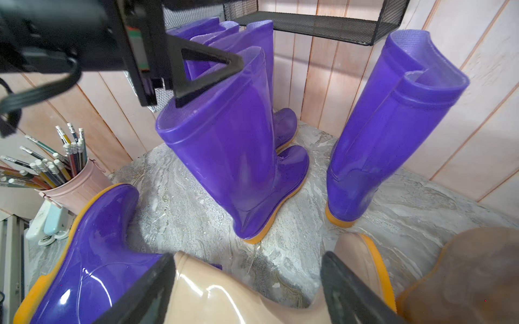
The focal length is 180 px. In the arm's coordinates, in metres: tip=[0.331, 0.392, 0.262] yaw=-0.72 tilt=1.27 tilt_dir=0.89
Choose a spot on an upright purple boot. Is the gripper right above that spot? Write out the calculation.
Upright purple boot: at (233, 157)
Spot straight below the gripper: below the image
Error right in the image ≈ -0.025 m
Error up in the image ≈ 0.120 m
Image right, in the arm's axes = (cos(yaw), sin(yaw)) = (cos(-0.72), sin(-0.72)) = (0.752, -0.659)
Image up, in the arm's axes = (-sin(yaw), cos(yaw)) = (0.659, 0.752)
Move = error right × image right + error up × image up = -0.025 × (0.752, -0.659) + 0.120 × (0.659, 0.752) = (0.060, 0.107) m
New position = tip + move = (0.331, 0.392) + (0.060, 0.107) = (0.391, 0.499) m
Distance to move = √(0.060² + 0.107²) = 0.123 m
Lined up (within 0.02 m)? 0.123 ≥ 0.02, so no
